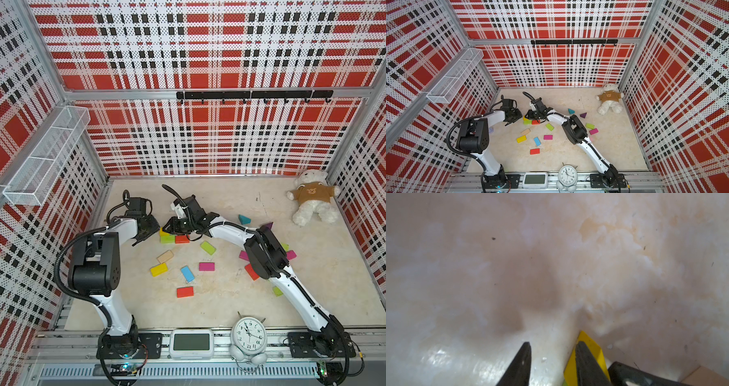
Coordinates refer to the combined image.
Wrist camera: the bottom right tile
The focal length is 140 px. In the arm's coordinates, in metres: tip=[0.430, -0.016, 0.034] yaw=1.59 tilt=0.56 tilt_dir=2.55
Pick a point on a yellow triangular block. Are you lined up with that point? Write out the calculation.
Yellow triangular block: pixel (598, 349)
Spot straight below the gripper: (544, 336)
Error right in the image ≈ 0.036 m
Error up in the image ≈ -0.005 m
Image right, in the arm's axes = (cos(yaw), sin(yaw)) = (cos(1.59), sin(1.59)) = (-0.019, 1.000)
Image up, in the arm's axes = (-sin(yaw), cos(yaw)) = (-1.000, -0.019)
Move = error right * image right + error up * image up = 0.036 * (-0.019, 1.000) + (-0.005) * (-1.000, -0.019) = (0.004, 0.036) m
New position = tip + move = (0.430, -0.016) + (0.004, 0.036) = (0.434, 0.020) m
Length of the move = sqrt(0.004^2 + 0.036^2) = 0.036 m
Lined up (within 0.02 m)? 0.036 >= 0.02, so no
